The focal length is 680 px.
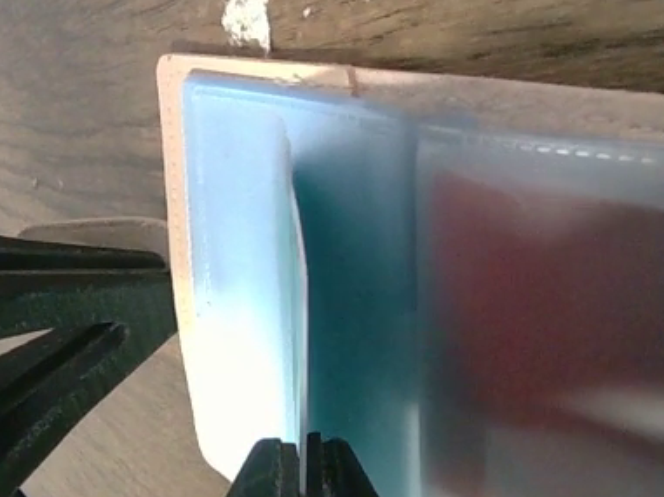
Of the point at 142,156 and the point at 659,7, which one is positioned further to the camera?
the point at 142,156

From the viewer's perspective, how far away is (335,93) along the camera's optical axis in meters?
0.106

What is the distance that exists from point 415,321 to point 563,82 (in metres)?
0.039

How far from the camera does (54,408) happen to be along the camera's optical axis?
15.1 cm

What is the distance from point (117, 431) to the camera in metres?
0.247

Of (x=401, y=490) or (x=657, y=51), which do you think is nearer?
(x=657, y=51)

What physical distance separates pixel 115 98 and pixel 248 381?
0.263 ft

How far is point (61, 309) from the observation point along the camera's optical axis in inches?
5.64

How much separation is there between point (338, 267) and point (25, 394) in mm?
93

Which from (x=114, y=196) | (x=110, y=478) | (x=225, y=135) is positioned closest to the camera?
(x=225, y=135)

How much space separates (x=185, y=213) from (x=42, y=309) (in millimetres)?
36

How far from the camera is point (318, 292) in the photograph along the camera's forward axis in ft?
0.380

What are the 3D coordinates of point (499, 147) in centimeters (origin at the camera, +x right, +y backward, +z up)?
(2.0, -8.3, 1.2)

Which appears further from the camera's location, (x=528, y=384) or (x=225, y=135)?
(x=225, y=135)

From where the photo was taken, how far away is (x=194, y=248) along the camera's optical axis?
0.149 metres

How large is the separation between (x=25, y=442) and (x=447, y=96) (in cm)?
11.9

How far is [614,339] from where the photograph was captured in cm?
7.8

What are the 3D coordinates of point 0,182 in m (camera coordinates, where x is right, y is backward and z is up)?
(-0.136, -0.270, 0.027)

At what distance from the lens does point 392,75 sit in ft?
0.328

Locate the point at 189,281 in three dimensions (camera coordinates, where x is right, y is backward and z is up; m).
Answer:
(-0.033, -0.155, -0.008)

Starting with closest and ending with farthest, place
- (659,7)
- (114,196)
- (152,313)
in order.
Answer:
1. (659,7)
2. (152,313)
3. (114,196)

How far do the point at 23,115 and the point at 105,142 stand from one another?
64 mm

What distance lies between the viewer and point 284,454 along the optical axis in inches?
3.44
